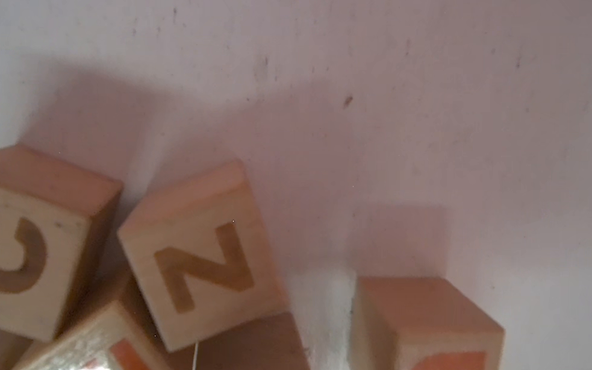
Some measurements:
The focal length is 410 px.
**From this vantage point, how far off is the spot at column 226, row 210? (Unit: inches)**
3.4 in.

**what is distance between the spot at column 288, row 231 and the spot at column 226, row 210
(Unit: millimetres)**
36 mm.

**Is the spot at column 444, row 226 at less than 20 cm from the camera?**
Yes.

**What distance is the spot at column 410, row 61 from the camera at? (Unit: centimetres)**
11.7 cm.

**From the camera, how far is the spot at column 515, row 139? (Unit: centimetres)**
12.7 cm.

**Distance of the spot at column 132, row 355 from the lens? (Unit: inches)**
3.5 in.

